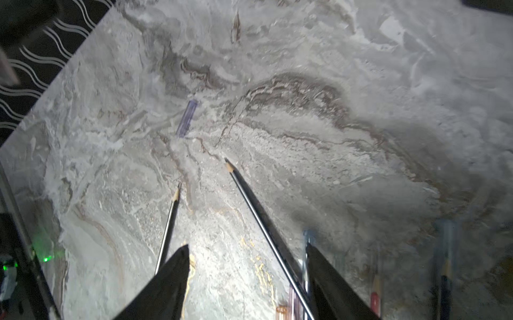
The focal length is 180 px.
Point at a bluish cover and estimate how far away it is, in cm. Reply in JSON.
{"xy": [188, 117], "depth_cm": 23.7}
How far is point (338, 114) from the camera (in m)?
0.187
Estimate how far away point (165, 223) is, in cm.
21.0
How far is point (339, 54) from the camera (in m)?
0.203
